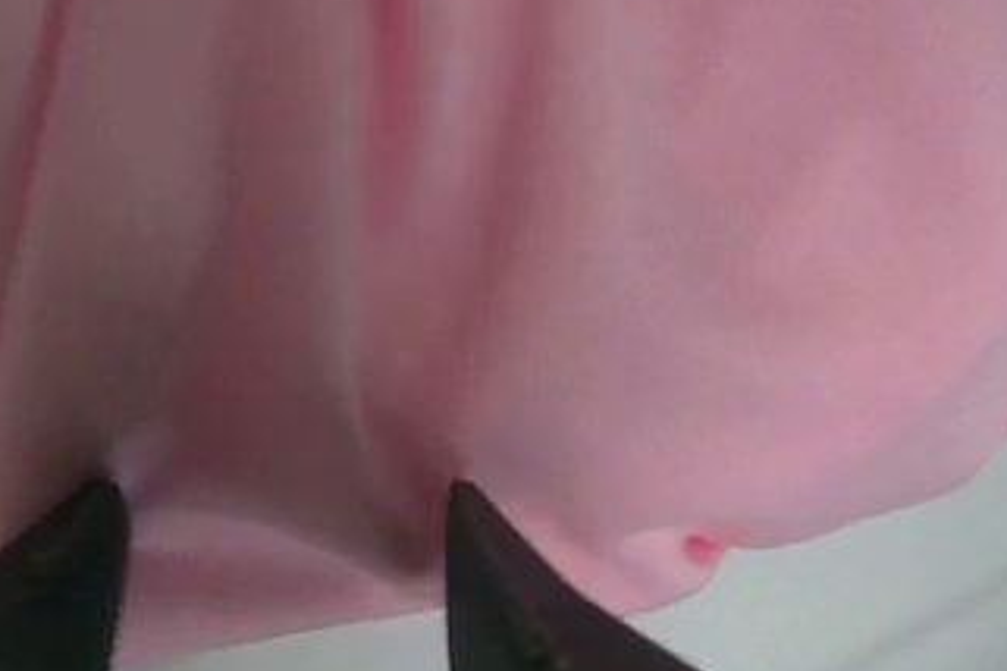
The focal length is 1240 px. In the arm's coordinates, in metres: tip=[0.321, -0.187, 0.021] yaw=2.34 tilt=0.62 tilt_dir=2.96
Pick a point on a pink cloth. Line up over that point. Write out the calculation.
Pink cloth: pixel (613, 61)
Spot straight below the gripper: (253, 478)
Gap right in the image ~ 0.051 m
Gap up in the image ~ 0.045 m
Image right, in the arm's axes = (cos(yaw), sin(yaw)) = (cos(2.34), sin(2.34)) = (-0.696, 0.718)
Image up, in the arm's axes = (-sin(yaw), cos(yaw)) = (-0.718, -0.696)
Move = gap right * image right + gap up * image up = 0.051 * (-0.696, 0.718) + 0.045 * (-0.718, -0.696) = (-0.068, 0.005) m
Goal = tip + move = (0.321, -0.187) + (-0.068, 0.005) = (0.253, -0.182) m
Distance to move = sqrt((-0.068)**2 + 0.005**2) = 0.068 m
Lined up already (within 0.02 m)? 0.068 >= 0.02, so no
